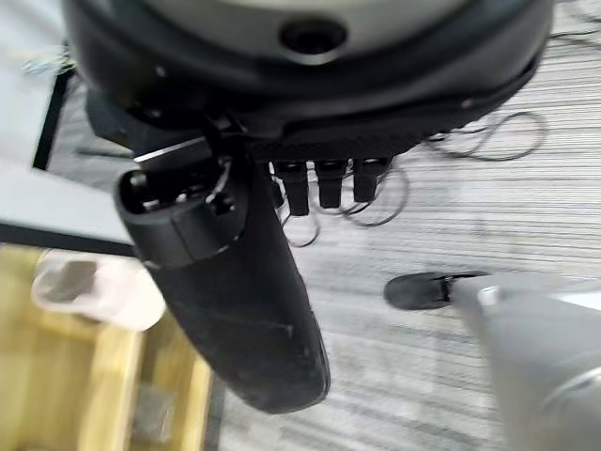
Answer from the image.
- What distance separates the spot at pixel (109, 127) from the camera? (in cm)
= 6.5
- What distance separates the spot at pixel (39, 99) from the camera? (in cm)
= 105.6
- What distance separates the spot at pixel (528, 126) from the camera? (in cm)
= 57.2
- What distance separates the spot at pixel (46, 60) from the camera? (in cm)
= 107.6
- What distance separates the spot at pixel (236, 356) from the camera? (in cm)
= 7.6
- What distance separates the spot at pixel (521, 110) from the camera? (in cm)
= 58.1
